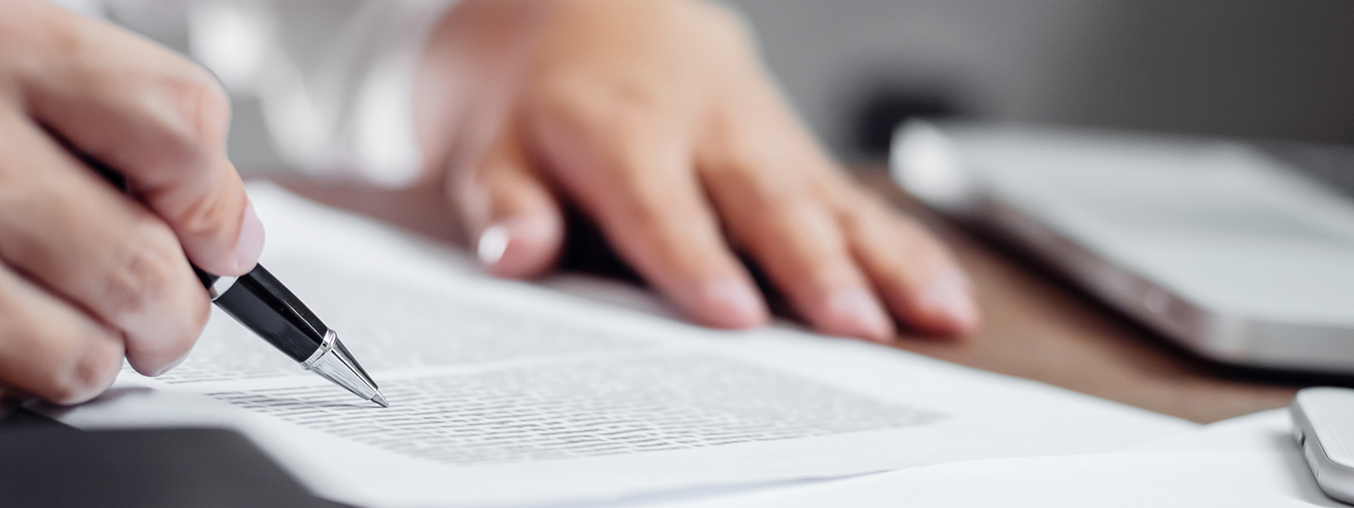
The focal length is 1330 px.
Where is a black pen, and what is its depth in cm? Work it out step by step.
Position in the image: (278, 318)
Edges: (72, 151), (389, 405)
Apparent size = √((389 - 72)² + (405 - 151)²) = 406 px
Physical size ≈ 10.5 cm
Distance = focal length × physical size / apparent size = 1330 × 10.5 / 406 = 34.4 cm
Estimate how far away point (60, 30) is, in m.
0.308
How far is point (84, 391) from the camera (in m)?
0.325
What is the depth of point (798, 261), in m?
0.502
